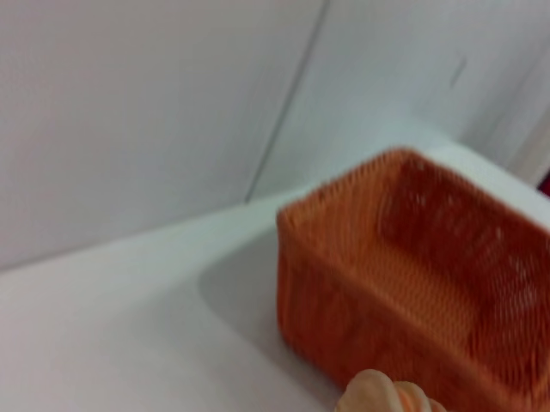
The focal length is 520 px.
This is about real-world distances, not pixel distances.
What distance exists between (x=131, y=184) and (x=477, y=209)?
11.75 inches

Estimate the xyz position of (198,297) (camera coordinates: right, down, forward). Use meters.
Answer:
(-0.051, 0.065, 0.380)

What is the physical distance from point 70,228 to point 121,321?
6.7 cm

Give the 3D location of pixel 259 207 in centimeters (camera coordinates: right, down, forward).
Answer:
(-1.0, -0.1, 49.2)

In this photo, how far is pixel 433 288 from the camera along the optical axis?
473mm

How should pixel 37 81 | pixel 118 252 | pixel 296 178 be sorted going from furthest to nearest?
pixel 296 178, pixel 118 252, pixel 37 81

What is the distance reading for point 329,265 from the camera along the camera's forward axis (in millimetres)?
297

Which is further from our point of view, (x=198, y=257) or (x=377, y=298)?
(x=198, y=257)

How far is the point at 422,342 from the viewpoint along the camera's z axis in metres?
0.278

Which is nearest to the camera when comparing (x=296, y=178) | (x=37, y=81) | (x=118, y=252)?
(x=37, y=81)

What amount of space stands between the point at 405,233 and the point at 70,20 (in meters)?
0.356

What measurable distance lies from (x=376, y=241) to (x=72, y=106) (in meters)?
0.315

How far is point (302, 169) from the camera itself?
512mm

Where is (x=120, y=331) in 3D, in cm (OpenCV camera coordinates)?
(-9.1, 7.6, 32.4)

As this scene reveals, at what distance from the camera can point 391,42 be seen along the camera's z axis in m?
0.479

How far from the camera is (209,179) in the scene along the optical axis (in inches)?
16.35

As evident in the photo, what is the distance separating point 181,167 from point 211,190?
57mm

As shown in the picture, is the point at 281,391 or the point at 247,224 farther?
the point at 247,224

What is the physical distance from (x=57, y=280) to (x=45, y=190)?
6.4 centimetres

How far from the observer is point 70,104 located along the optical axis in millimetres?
275

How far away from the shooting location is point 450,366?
0.891ft

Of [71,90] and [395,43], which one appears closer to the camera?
[71,90]

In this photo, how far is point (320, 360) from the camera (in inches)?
13.28
